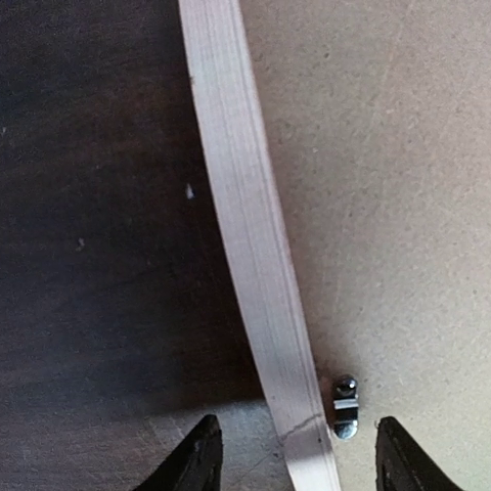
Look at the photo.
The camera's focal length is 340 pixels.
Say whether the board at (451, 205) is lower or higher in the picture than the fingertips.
In the picture, the board at (451, 205) appears higher than the fingertips.
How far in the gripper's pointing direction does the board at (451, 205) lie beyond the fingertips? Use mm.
29 mm from the fingertips.
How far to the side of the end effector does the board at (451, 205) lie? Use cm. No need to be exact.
From here, 4 cm right.
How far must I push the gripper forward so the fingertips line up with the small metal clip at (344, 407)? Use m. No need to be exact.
0.01 m or so.
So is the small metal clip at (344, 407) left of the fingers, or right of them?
Hmm, right.
